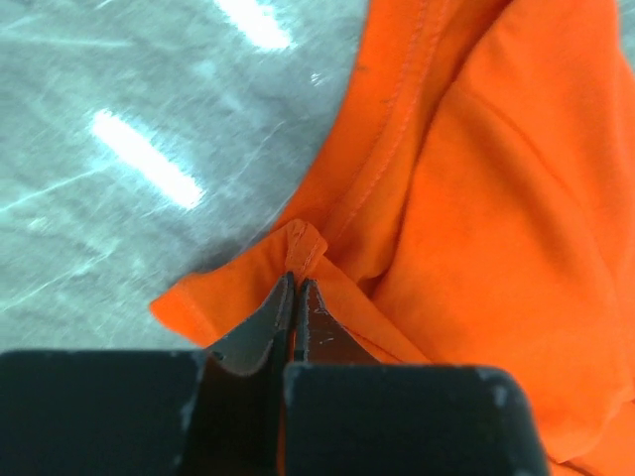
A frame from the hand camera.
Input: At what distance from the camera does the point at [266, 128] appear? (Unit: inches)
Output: 6.1
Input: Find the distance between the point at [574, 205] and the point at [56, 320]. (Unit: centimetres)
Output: 24.2
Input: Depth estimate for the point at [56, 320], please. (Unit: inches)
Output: 7.0
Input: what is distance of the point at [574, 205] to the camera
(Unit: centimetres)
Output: 17.2
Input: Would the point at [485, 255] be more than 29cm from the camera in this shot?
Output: no
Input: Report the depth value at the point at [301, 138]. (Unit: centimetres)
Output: 15.9
